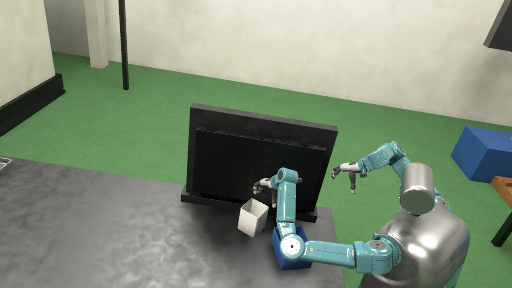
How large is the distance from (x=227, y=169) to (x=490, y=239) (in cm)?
289.9

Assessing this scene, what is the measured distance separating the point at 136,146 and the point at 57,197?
2.03m

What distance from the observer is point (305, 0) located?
499.6 centimetres

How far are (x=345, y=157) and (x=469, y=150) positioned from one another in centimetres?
150.4

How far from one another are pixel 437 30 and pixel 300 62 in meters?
2.04

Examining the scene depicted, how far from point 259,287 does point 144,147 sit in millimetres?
2619

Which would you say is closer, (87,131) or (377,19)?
(87,131)

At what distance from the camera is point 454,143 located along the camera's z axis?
4858 mm

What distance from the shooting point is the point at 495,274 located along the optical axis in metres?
2.82

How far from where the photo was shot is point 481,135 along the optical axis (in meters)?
4.10

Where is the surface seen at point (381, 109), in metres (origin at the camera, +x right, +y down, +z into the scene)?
(2.026, -0.557, 5.559)

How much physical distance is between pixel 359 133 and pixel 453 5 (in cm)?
230.2

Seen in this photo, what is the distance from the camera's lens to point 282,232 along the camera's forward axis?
1281 millimetres

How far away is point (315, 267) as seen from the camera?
1.52 m

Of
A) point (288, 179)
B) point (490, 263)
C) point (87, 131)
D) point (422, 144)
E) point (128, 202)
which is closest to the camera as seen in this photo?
point (288, 179)

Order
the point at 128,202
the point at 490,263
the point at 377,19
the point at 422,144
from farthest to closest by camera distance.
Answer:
1. the point at 377,19
2. the point at 422,144
3. the point at 490,263
4. the point at 128,202

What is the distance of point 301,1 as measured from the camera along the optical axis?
5007 mm

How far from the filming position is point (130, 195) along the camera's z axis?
1744 millimetres

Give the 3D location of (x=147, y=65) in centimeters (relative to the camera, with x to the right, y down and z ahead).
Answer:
(-178.6, -129.2, 566.9)

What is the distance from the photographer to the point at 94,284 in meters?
1.30

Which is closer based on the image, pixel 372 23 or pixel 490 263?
pixel 490 263

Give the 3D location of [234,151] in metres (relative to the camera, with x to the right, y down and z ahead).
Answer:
(-0.097, 0.034, 1.552)

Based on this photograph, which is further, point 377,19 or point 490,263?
point 377,19
